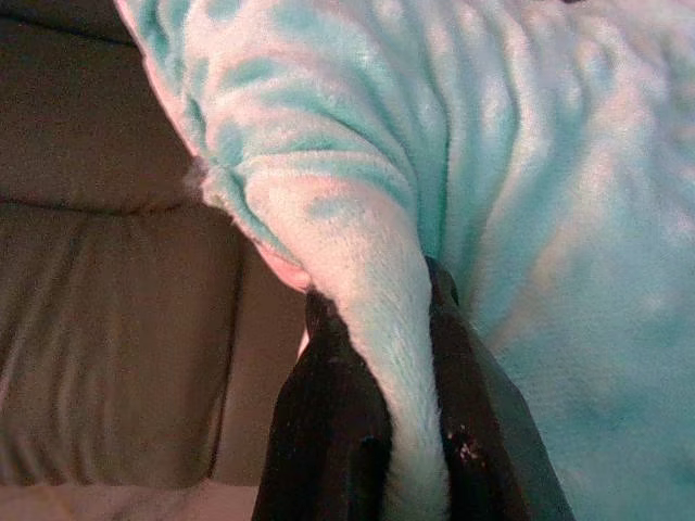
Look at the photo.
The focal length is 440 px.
Which is nearest the camera out of the spot at (72, 398) and the spot at (300, 122)? Reply in plain English.
From the camera's viewpoint, the closer of the spot at (72, 398) and the spot at (300, 122) is the spot at (300, 122).
Work out which of the spot at (497, 94) and the spot at (579, 353) is closer to the camera. Reply in plain English.
Between the spot at (579, 353) and the spot at (497, 94), the nearer to the camera turns out to be the spot at (579, 353).
distance camera the spot at (277, 55)
Give it in centimeters. Reply in plain English.
The spot at (277, 55) appears at a camera distance of 10.0 cm.
What distance is there between the spot at (579, 353) and the spot at (497, 94)? Give it in centimeters. Reply in plain English.
The actual distance between the spot at (579, 353) and the spot at (497, 94) is close to 6.8 cm.
Estimate the distance between the camera and the spot at (422, 136). Give it in centimeters. Reply in plain English.
The spot at (422, 136) is at a depth of 10.4 cm.
does the spot at (488, 154) exceed 6 cm in distance from the camera
yes
Checking: how far is the spot at (72, 398) from the spot at (422, 136)? Give it in centimeters. Reply in plain English.
Straight-line distance, the spot at (72, 398) to the spot at (422, 136): 33.3 cm.
